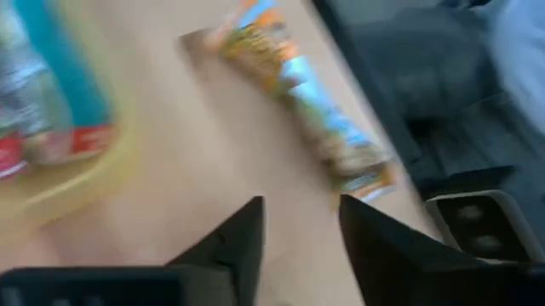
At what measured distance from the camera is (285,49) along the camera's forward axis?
145 mm

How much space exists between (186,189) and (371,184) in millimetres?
99

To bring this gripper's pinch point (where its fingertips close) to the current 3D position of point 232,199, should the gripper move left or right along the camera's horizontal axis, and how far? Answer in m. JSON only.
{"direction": "left", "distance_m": 0.032}

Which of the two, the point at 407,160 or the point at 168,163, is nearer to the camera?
the point at 168,163

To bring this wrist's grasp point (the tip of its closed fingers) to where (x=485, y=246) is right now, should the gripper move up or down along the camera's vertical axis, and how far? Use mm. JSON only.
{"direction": "down", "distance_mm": 29}

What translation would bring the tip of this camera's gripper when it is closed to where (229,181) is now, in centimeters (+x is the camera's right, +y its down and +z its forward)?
(-3.4, -0.6, 3.4)

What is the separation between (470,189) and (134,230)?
0.170 metres

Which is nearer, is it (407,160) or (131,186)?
(131,186)

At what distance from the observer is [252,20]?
0.487ft

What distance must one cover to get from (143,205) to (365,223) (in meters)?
0.101

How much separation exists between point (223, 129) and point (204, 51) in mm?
47

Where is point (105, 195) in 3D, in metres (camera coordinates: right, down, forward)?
(-0.078, 0.018, 0.126)

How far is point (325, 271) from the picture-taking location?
0.488 ft

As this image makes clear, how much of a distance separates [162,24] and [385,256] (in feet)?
0.513

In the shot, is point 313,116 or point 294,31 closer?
point 313,116

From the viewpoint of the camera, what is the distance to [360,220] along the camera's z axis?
0.085 meters

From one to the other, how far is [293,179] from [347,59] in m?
0.092

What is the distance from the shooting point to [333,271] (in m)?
0.150

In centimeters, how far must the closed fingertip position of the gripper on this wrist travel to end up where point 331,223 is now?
5.4

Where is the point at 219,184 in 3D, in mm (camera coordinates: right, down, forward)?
(-29, 15, 142)

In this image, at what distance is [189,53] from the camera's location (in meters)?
0.153

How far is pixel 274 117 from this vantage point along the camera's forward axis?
0.159m

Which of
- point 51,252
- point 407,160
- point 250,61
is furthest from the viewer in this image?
point 407,160

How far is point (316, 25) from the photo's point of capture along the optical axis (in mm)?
182

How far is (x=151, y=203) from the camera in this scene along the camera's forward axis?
131 millimetres

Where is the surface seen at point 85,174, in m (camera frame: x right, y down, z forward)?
(-0.087, 0.009, 0.125)

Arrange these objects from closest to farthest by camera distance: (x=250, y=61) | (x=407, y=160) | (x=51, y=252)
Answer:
1. (x=51, y=252)
2. (x=250, y=61)
3. (x=407, y=160)
